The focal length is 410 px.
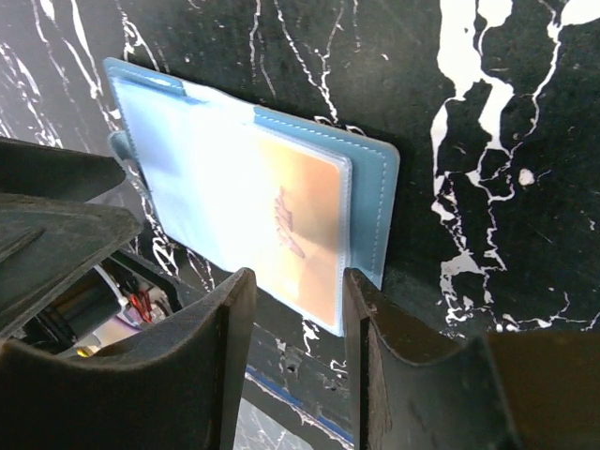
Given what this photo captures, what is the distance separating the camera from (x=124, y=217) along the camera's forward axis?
0.563ft

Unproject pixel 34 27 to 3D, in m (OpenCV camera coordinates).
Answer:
(-0.153, -0.114, 0.239)

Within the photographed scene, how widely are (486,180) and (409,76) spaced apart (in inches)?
1.45

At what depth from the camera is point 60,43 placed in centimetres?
23.1

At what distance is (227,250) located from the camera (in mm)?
215

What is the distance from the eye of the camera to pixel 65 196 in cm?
23.1

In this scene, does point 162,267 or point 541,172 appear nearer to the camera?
point 541,172

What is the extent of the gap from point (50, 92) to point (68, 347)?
206mm

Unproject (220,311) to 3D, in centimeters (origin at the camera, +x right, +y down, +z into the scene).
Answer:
(-1.9, 2.1, 10.1)

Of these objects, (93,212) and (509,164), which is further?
(93,212)

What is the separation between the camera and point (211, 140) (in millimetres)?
177

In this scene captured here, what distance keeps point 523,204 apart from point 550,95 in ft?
0.101

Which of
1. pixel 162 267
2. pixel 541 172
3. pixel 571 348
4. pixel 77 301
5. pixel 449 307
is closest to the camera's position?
pixel 571 348

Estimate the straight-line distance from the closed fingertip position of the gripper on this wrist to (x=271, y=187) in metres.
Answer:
0.040

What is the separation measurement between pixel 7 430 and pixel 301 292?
0.515 feet

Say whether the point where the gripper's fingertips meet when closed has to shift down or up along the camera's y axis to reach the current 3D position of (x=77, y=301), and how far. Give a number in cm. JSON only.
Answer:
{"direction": "down", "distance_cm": 4.6}

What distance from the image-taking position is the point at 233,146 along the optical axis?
0.169m

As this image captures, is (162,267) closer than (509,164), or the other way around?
(509,164)

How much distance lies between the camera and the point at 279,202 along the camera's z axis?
16.8 centimetres

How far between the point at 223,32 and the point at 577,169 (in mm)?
123

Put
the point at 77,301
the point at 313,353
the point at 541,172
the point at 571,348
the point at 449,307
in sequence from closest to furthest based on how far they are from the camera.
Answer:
1. the point at 571,348
2. the point at 541,172
3. the point at 449,307
4. the point at 313,353
5. the point at 77,301

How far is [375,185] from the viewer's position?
0.134 meters

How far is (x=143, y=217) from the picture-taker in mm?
286

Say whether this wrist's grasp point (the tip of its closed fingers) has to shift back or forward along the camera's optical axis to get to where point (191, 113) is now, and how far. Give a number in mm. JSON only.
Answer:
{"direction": "forward", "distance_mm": 26}

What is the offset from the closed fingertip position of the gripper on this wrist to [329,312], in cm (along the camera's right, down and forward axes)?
(1.5, 2.1, 3.5)

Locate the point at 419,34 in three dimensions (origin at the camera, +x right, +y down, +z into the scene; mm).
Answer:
(31, -50, 105)

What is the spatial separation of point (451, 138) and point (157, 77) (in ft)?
0.432
